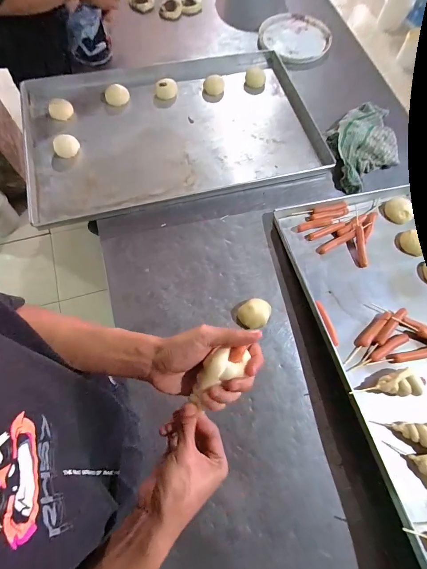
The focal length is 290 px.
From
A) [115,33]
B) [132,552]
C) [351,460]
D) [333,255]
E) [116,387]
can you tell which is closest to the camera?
[132,552]

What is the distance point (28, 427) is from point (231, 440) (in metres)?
0.38

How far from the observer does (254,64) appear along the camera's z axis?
0.86 metres

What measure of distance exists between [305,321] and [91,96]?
80.2cm

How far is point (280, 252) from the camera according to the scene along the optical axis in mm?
651

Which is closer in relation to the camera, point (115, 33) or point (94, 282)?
point (115, 33)

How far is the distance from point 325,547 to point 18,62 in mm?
1405

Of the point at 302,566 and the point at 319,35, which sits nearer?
the point at 302,566

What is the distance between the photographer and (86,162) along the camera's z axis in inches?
28.13

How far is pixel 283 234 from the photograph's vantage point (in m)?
0.66

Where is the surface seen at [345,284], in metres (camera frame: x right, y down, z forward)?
(0.278, 0.000, 0.606)

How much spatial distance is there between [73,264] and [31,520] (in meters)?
1.49

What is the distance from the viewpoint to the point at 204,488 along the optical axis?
12.08 inches

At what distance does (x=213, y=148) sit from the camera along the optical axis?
73.8 centimetres

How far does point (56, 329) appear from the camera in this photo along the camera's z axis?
330mm

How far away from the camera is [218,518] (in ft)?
1.54

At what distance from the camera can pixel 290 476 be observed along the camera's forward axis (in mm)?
500

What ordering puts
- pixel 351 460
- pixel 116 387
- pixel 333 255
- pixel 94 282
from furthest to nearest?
pixel 94 282, pixel 333 255, pixel 351 460, pixel 116 387

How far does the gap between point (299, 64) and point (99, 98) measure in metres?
0.60

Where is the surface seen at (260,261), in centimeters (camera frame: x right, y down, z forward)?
(10.5, -5.1, 64.4)

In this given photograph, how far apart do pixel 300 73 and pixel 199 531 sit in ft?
3.77

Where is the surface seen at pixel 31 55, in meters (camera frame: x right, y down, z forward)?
(-0.539, -0.679, 0.851)

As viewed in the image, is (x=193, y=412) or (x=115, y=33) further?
(x=115, y=33)
